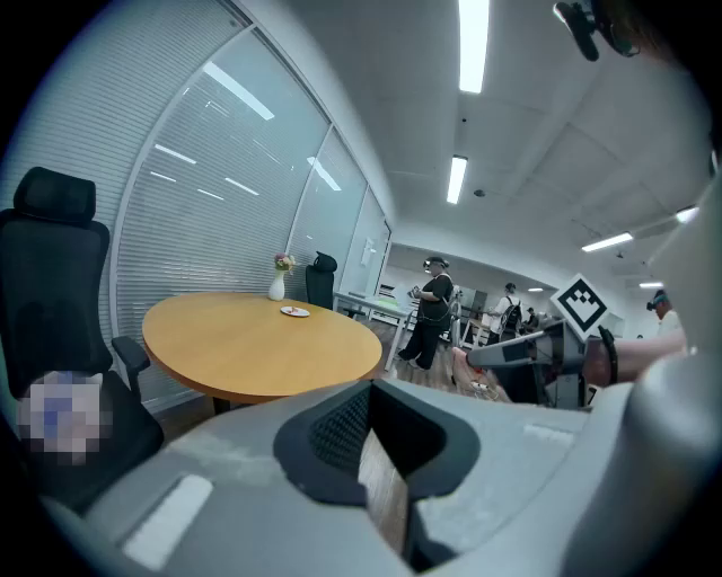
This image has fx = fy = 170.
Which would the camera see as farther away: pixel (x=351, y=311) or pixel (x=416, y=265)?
pixel (x=416, y=265)
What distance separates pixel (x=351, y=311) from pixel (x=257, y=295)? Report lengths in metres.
~1.00 m
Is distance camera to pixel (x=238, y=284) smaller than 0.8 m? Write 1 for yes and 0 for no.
0
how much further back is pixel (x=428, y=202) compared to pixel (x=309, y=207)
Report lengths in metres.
~2.46 m
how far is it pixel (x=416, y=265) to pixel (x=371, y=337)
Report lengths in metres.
~4.11 m
